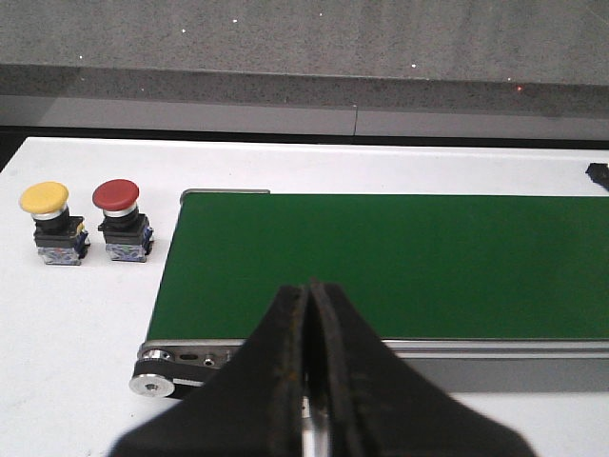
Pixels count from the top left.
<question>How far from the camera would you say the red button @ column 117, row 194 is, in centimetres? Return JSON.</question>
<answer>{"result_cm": 40.5}</answer>
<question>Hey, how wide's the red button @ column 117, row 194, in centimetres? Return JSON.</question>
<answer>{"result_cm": 3.7}</answer>
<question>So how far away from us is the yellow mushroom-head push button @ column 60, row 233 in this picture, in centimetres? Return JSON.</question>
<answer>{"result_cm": 41.7}</answer>
